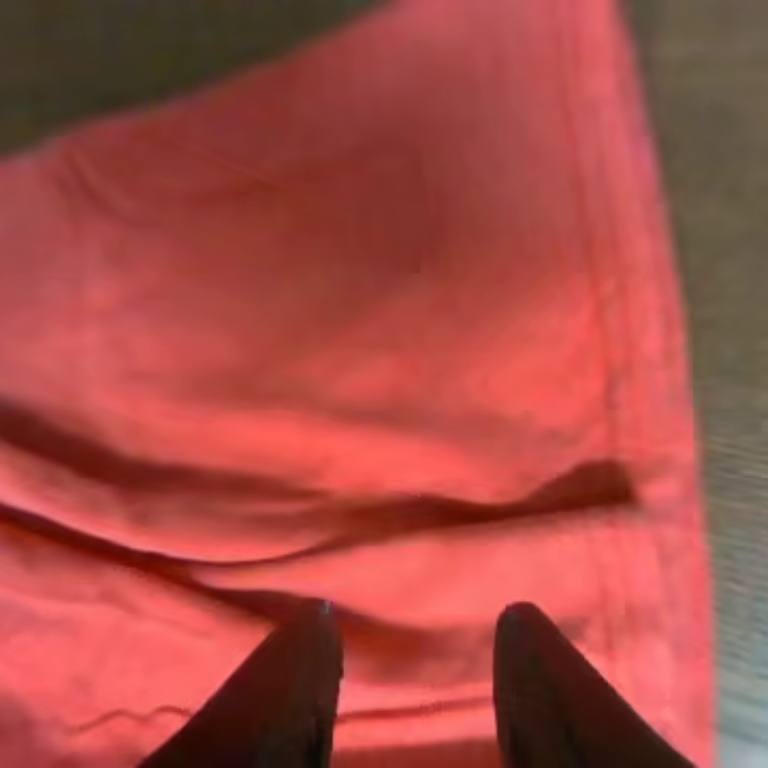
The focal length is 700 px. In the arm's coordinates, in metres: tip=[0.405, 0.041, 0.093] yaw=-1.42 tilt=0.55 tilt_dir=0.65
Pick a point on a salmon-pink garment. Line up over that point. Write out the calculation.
Salmon-pink garment: pixel (237, 361)
Going straight down, the gripper lands at: (521, 523)
Error right in the image ~ -0.093 m
Error up in the image ~ 0.047 m
Image right, in the arm's axes = (cos(yaw), sin(yaw)) = (cos(-1.42), sin(-1.42)) = (0.150, -0.989)
Image up, in the arm's axes = (-sin(yaw), cos(yaw)) = (0.989, 0.150)
Move = error right * image right + error up * image up = -0.093 * (0.150, -0.989) + 0.047 * (0.989, 0.150) = (0.033, 0.099) m
Goal = tip + move = (0.405, 0.041) + (0.033, 0.099) = (0.438, 0.140) m
Distance to move = sqrt(0.033**2 + 0.099**2) = 0.104 m
Lined up already (within 0.02 m)? 0.104 >= 0.02, so no
